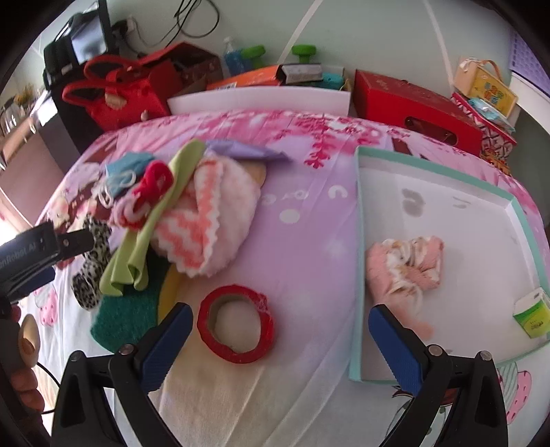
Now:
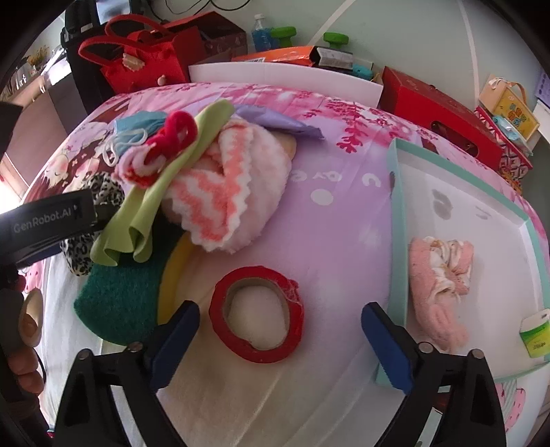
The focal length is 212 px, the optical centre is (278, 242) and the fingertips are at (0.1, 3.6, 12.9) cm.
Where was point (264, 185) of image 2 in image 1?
[234, 214]
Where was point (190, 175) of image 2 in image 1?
[171, 216]
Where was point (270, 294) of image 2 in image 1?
[246, 306]
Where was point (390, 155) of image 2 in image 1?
[354, 165]
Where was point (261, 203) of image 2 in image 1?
[233, 231]
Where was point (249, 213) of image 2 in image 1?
[222, 242]
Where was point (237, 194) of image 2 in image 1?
[208, 228]
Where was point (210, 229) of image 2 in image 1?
[191, 258]
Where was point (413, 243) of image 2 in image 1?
[371, 249]
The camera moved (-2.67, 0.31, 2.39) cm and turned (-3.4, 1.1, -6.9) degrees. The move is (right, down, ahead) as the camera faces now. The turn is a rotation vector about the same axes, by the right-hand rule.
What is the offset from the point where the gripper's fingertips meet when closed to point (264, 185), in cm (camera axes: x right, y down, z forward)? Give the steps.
In image 1: (234, 214)
Lens distortion: small
With the camera's turn undone = (234, 214) rotated by (3.4, -1.1, 6.9) degrees = (234, 196)
Disparity in x = 234 - 264 = -30 px
Pixels from centre = 234 - 278 = -44 px
Depth = (focal length * move right - pixels from centre * move ahead) / disparity = (212 * (-2.67) - (-44) * 2.39) / (-30) = (-566.04 - (-105.16)) / (-30) = -460.88 / (-30) = 15.4 cm
Right of the camera ≈ -1.1 cm
Down from the camera ≈ -4.3 cm
From the fingertips = (right, down, depth) - fingertips = (-1.1, -4.3, 15.4) - (0.1, 3.6, 12.9) = (-1.2, -7.9, 2.5) cm
Between the fingers? no
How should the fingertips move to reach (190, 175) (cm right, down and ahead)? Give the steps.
In image 1: (171, 216)
Lens distortion: too large to triangulate
Estimated depth ≈ 11.5 cm
Right of the camera ≈ -5.3 cm
Down from the camera ≈ -4.1 cm
From the fingertips = (right, down, depth) - fingertips = (-5.3, -4.1, 11.5) - (0.1, 3.6, 12.9) = (-5.4, -7.7, -1.4) cm
Between the fingers? no
